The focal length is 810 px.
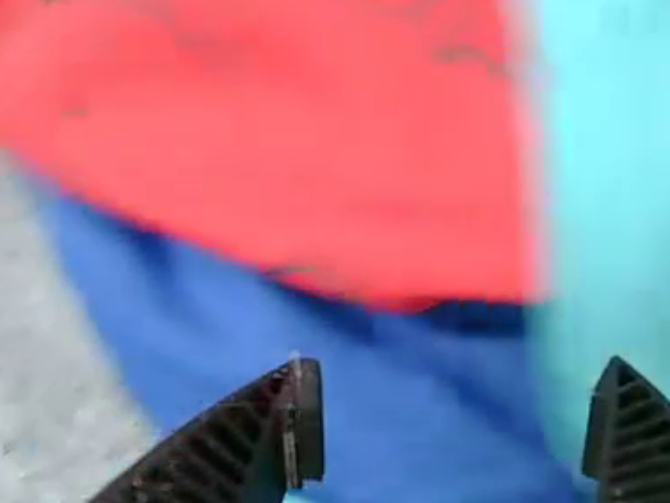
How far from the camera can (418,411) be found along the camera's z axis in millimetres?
219

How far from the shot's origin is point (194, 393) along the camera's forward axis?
8.66 inches

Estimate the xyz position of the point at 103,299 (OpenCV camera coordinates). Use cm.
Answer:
(-6.3, 1.3, 22.2)

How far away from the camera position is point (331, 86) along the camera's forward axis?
224 millimetres

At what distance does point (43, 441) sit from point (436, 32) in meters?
0.15

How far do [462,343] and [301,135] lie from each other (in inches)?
2.84

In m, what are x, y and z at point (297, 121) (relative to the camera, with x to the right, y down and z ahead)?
(-0.010, -0.036, 0.224)

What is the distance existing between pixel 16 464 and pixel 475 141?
152 millimetres

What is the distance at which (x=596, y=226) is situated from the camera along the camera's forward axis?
213mm

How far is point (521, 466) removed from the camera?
216 mm

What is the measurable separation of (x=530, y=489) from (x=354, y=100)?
116 mm

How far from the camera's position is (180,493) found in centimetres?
9.8

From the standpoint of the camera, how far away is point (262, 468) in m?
0.11

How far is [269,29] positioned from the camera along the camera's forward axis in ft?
0.73

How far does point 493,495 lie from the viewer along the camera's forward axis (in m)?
0.21

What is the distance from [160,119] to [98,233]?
3.6 cm

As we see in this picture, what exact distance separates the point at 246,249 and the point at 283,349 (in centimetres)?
2.9

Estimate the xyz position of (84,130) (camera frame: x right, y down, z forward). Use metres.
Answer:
(-0.069, -0.033, 0.224)
